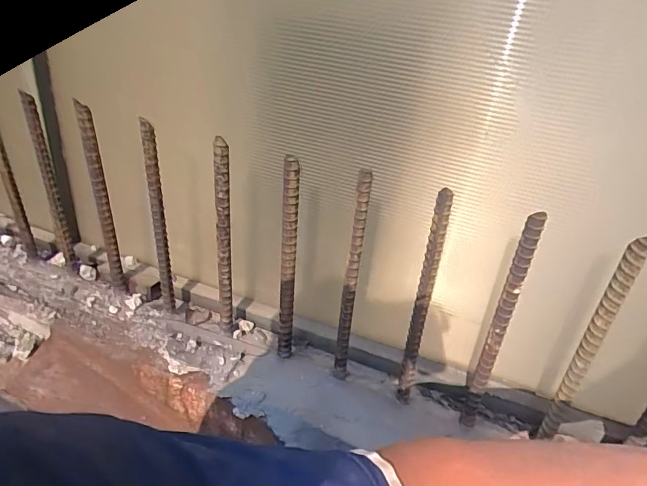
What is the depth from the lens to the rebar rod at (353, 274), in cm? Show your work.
Edge pixels: (366, 169), (338, 377)
Real size parallel to the image plane ≈ 28.9 cm
Size in pixels = √((366 - 338)² + (377 - 169)²) = 210 px
Focal length ≈ 460 px
Depth = focal length · real size / size in pixels = 460 · 28.9 / 210 = 63.3 cm
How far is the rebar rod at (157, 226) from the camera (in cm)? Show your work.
Edge pixels: (145, 118), (169, 311)
Real size parallel to the image plane ≈ 30.0 cm
Size in pixels = √((169 - 145)² + (311 - 118)²) = 194 px
Depth = focal length · real size / size in pixels = 460 · 30.0 / 194 = 71.1 cm
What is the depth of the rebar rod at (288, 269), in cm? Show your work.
Edge pixels: (292, 155), (284, 358)
Real size parallel to the image plane ≈ 28.9 cm
Size in pixels = √((292 - 284)² + (358 - 155)²) = 203 px
Depth = focal length · real size / size in pixels = 460 · 28.9 / 203 = 65.5 cm
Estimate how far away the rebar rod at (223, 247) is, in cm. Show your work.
Edge pixels: (220, 136), (225, 332)
Real size parallel to the image plane ≈ 29.0 cm
Size in pixels = √((225 - 220)² + (332 - 136)²) = 196 px
Depth = focal length · real size / size in pixels = 460 · 29.0 / 196 = 68.1 cm
